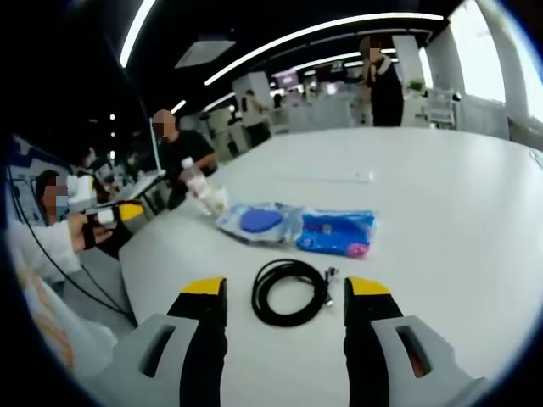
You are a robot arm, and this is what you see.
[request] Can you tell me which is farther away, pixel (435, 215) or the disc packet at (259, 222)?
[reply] disc packet at (259, 222)
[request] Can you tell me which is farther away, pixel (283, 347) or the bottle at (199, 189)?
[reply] bottle at (199, 189)
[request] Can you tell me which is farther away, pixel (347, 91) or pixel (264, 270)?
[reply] pixel (347, 91)
